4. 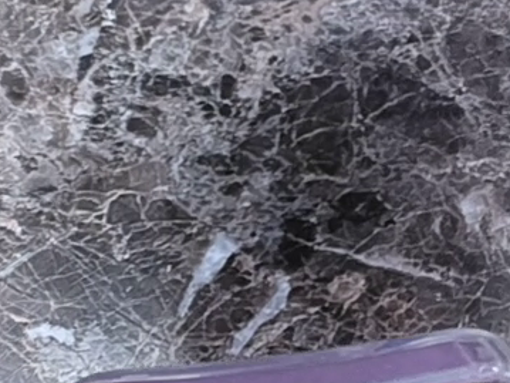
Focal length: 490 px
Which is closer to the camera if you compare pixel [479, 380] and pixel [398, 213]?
Pixel [479, 380].
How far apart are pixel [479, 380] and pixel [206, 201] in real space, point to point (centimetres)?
Approx. 7.4 cm.
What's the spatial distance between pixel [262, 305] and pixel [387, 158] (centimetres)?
Approx. 4.5 cm.
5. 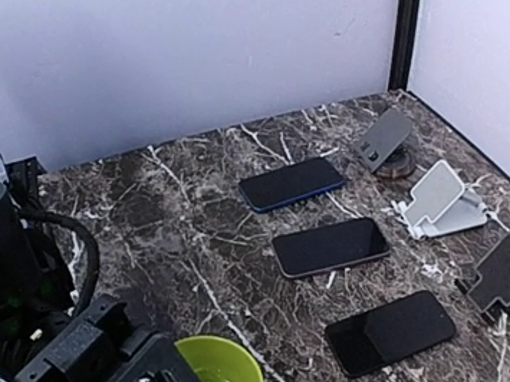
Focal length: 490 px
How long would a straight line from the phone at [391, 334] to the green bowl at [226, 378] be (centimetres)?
Approx. 19.3 cm.
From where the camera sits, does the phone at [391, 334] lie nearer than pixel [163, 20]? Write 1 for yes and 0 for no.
1
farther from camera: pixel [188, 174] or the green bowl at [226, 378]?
Pixel [188, 174].
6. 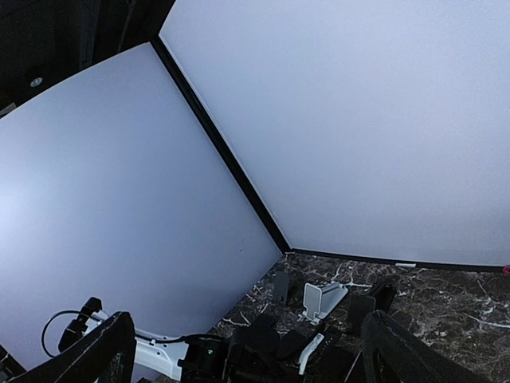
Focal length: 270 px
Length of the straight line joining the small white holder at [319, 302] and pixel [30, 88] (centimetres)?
Approx. 304.9 cm.
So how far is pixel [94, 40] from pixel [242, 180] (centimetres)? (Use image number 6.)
Approx. 253.0 cm.
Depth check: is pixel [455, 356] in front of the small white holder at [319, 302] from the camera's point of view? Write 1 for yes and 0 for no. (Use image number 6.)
1
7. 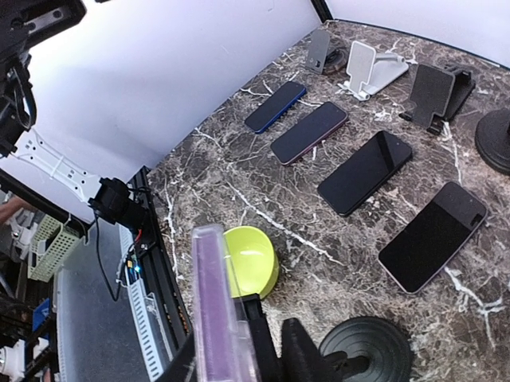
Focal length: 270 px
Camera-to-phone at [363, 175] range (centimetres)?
Approx. 36.6 cm.
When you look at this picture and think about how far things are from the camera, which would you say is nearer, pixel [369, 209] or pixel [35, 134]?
Pixel [369, 209].
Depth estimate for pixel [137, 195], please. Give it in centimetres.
Approx. 67.5 cm.
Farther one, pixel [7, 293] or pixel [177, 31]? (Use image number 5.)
Pixel [177, 31].
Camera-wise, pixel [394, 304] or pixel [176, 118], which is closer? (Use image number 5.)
Pixel [394, 304].
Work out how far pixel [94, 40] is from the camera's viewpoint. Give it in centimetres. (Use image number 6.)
Approx. 223.3 cm.
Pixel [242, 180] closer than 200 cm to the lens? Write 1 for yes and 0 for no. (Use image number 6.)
1
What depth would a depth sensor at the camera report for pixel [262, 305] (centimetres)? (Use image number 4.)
Approx. 11.3 cm.
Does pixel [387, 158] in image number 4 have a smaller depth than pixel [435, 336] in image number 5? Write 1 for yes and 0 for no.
1
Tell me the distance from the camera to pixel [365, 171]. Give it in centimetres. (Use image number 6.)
Approx. 59.7 cm.
